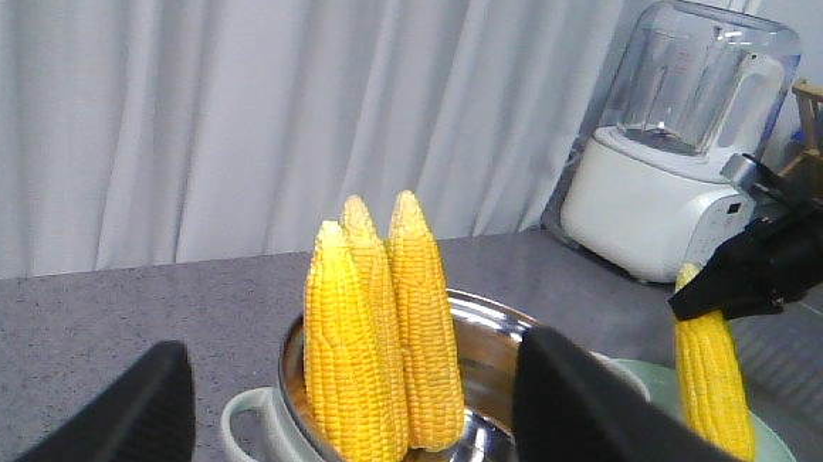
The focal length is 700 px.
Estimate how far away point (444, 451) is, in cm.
49.2
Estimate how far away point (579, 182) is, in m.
1.003
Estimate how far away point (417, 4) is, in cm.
78.9
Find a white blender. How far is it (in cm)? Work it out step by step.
Pixel: (674, 166)
Edges: (630, 276), (736, 11)
Size in pixels = sqrt((736 - 630)^2 + (276 - 11)^2) = 285 px
True size ≈ 36.7 cm
Depth = focal length * true size / size in pixels = 700 * 36.7 / 285 = 90.1 cm
